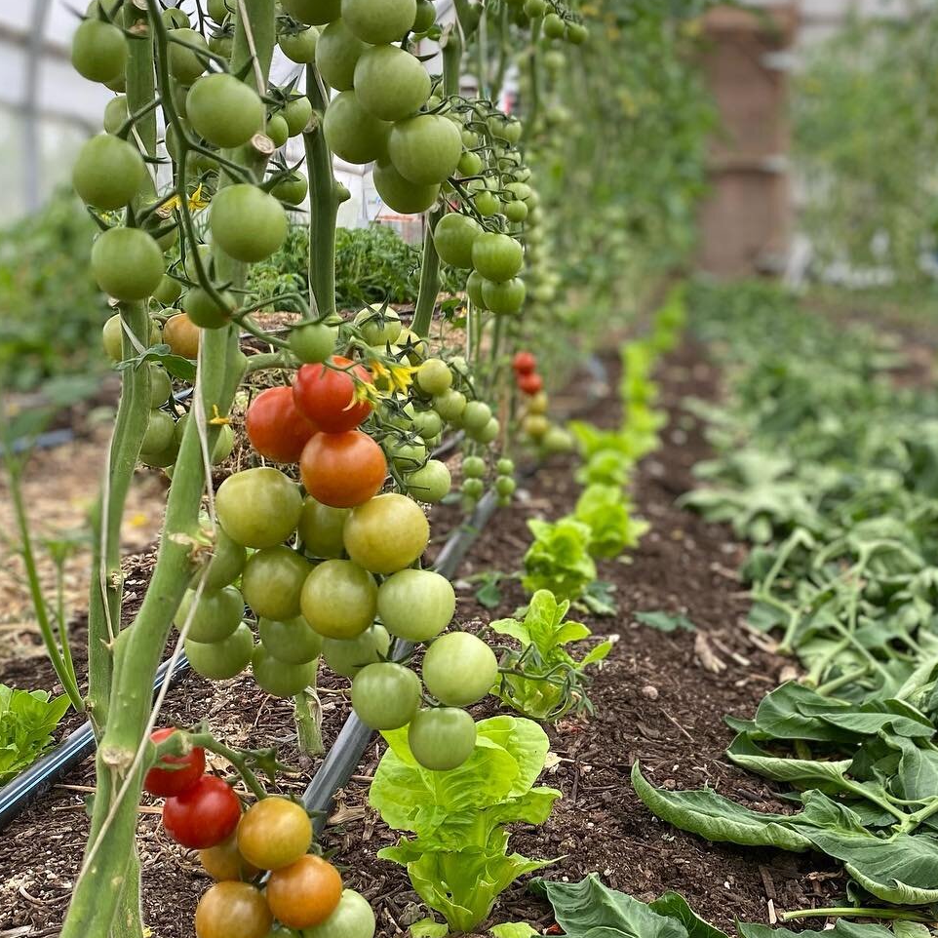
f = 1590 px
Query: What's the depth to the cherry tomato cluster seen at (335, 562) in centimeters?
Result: about 78.3 cm
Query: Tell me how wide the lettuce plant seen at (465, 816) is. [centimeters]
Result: about 14.9 cm
